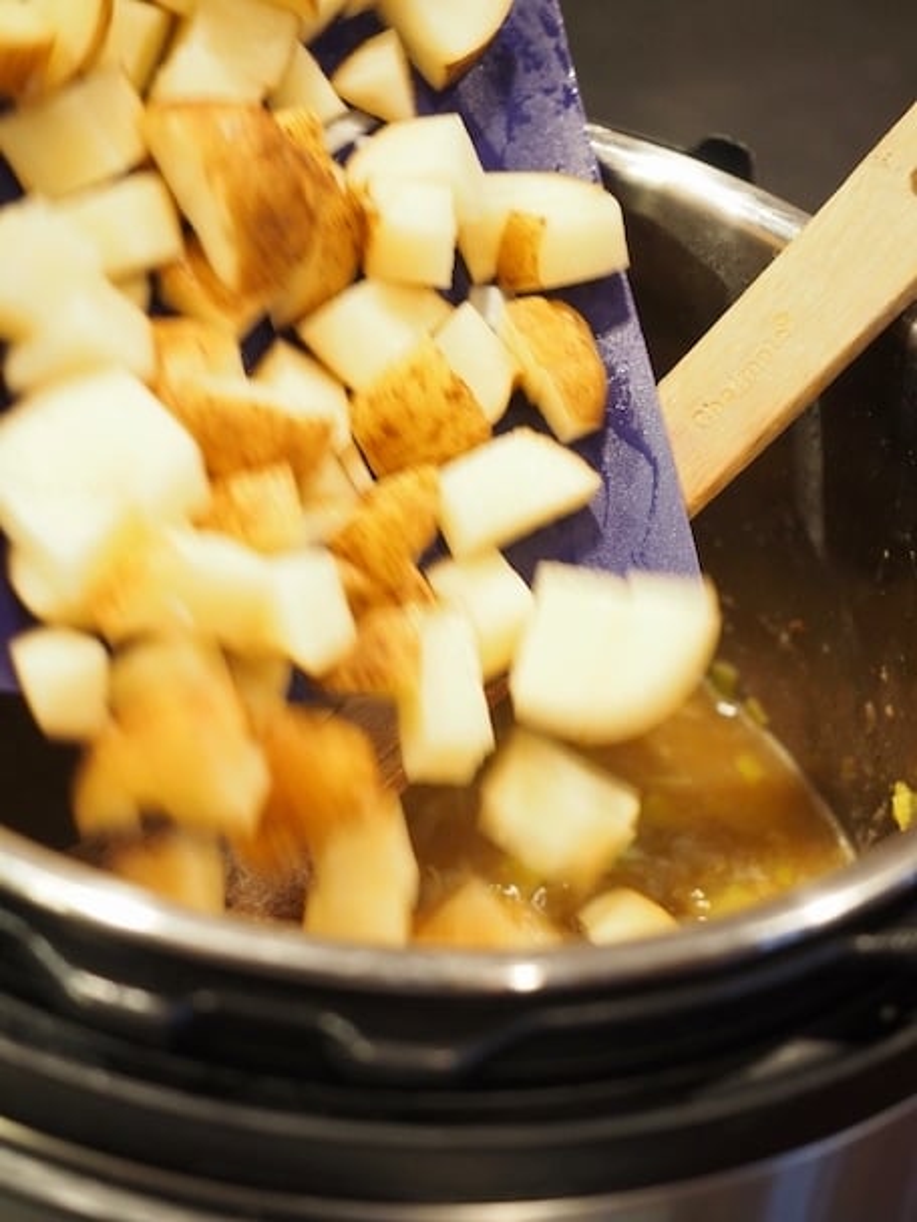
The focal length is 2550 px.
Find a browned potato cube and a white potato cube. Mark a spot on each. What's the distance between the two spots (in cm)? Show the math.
Browned potato cube: pixel (417, 415), depth ≈ 48.6 cm
White potato cube: pixel (612, 650), depth ≈ 46.8 cm
Gap across the image ≈ 5.7 cm
Depth gap = 48.6 - 46.8 = 1.8 cm
Straight-line distance = √(gap across the image² + depth gap²) = √(5.7² + 1.8²) = 6.0 cm
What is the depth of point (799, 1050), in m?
0.394
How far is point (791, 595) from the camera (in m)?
0.604
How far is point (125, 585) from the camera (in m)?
0.439
